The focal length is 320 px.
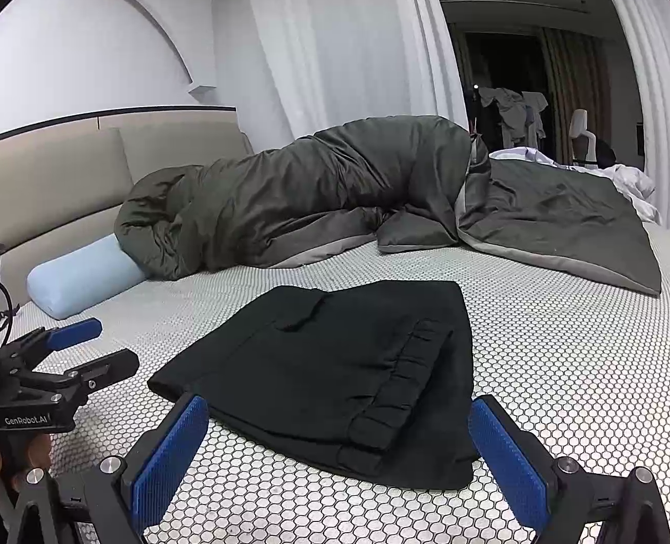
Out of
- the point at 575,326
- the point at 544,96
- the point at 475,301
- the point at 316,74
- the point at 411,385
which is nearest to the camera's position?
the point at 411,385

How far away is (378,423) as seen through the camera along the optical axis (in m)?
0.191

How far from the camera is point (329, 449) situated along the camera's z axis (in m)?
0.192

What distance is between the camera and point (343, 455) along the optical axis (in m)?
0.188

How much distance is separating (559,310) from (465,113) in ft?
4.780

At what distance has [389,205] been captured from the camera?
0.826 meters

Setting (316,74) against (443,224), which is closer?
(443,224)

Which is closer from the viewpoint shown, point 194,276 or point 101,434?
point 101,434

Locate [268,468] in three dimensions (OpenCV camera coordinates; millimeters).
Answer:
(-51, 148, 202)

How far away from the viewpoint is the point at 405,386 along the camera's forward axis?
225 millimetres

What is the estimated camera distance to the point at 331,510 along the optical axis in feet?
0.545

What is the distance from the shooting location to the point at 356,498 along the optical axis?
6.85 inches

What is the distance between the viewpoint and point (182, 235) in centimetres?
78.7

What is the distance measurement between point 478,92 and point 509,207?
9.795 feet

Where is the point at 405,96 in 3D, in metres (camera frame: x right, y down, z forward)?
(0.385, -0.989, 1.541)

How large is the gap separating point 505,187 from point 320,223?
52.3cm

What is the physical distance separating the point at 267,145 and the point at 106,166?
3.624 ft

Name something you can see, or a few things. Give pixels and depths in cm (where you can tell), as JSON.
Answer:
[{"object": "beige headboard", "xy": [42, 187]}, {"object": "light blue bolster", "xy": [83, 275], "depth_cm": 67.6}]
